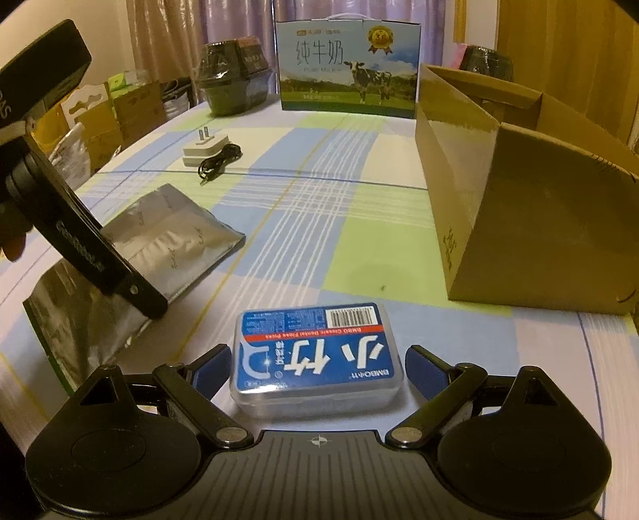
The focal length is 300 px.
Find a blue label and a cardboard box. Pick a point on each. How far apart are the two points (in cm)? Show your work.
Blue label: at (318, 345), depth ≈ 12.9 cm
Cardboard box: at (533, 192), depth ≈ 13.0 cm
Gap in the image plane ≈ 14.2 cm
Depth gap = 13.0 − 12.9 = 0.1 cm
Distance = √(gap in the image plane² + depth gap²) = √(14.2² + 0.1²) = 14.2 cm
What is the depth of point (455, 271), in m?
0.190
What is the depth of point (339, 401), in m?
0.122
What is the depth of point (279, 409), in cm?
12.2
